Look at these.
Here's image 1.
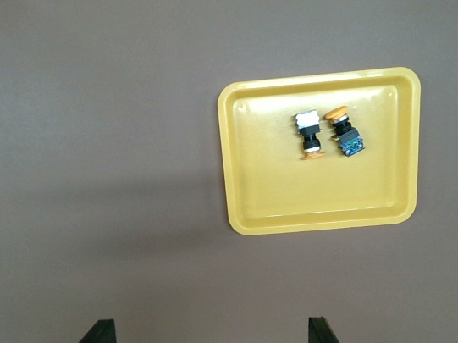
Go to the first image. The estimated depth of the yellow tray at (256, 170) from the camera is 59.2 cm.
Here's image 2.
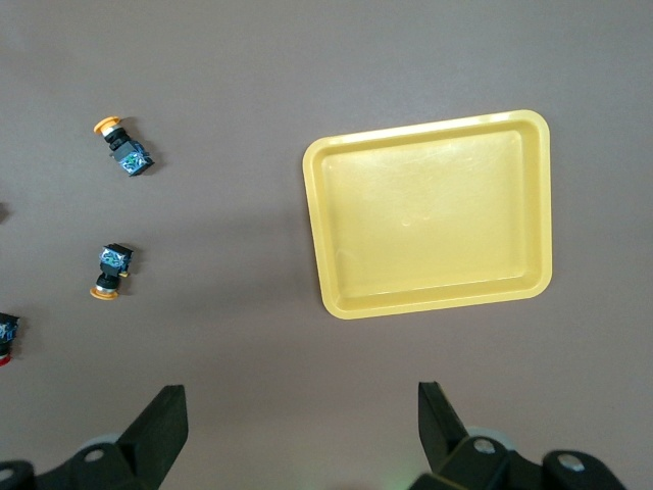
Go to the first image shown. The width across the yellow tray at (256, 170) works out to 33.3 cm.
